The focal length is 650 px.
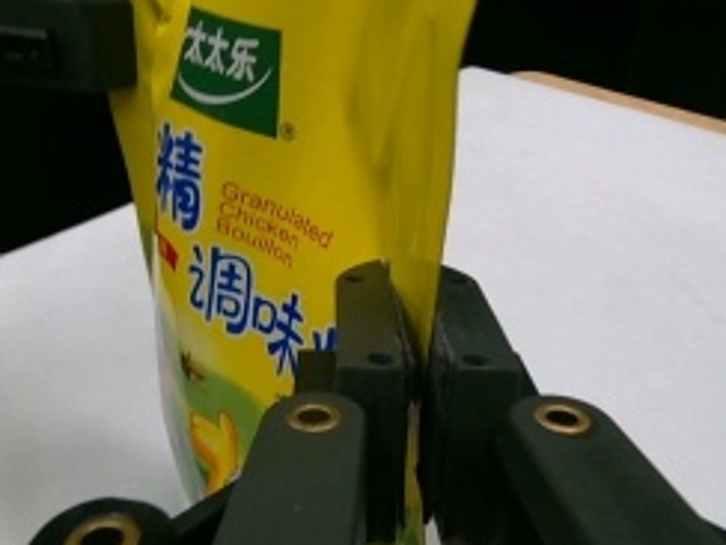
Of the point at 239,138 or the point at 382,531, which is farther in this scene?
the point at 239,138

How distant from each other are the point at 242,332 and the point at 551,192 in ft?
1.01

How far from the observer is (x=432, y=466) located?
0.08 meters

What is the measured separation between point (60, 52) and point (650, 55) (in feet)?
4.75

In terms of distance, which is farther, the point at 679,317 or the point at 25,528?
the point at 679,317

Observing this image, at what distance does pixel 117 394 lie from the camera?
30.8cm

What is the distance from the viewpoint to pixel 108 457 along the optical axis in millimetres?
277

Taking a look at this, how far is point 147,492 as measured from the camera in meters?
0.26

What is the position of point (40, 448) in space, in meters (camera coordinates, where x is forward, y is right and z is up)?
(0.285, -0.146, -0.079)

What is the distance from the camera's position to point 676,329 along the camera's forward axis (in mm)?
307

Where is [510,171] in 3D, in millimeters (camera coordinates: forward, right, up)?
(445, 100, 69)

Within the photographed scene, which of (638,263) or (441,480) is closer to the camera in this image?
(441,480)

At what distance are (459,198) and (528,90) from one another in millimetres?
184

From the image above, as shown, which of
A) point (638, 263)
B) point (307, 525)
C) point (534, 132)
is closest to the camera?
point (307, 525)

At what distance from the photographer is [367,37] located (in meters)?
0.11

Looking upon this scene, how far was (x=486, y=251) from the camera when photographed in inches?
14.70

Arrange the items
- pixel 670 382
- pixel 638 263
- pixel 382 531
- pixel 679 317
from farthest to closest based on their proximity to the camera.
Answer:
pixel 638 263 → pixel 679 317 → pixel 670 382 → pixel 382 531

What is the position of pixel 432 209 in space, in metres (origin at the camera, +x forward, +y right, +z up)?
(0.085, 0.009, 0.008)

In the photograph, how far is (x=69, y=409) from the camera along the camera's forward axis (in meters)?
0.30

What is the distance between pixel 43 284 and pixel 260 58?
0.32 m

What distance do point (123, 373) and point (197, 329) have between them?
6.97 inches

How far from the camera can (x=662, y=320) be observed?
313mm

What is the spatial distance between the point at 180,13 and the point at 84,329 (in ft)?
0.83
